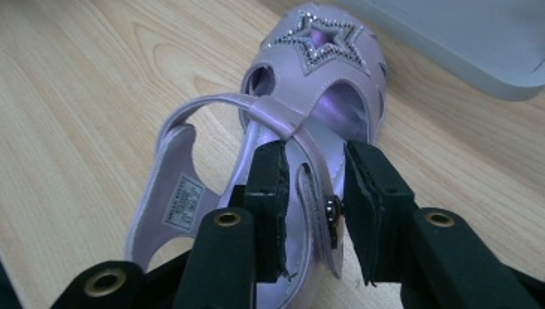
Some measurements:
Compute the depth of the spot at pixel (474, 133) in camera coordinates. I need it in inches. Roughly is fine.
The spot at pixel (474, 133) sits about 7 inches away.
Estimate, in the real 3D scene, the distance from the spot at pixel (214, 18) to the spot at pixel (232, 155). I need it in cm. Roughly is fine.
That's roughly 11 centimetres.
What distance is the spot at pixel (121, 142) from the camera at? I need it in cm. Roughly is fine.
It's 18 centimetres away.
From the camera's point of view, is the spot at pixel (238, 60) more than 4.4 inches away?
yes
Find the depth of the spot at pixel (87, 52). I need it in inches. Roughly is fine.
The spot at pixel (87, 52) sits about 9 inches away.
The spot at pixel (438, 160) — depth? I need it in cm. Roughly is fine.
It's roughly 16 centimetres from the lens.
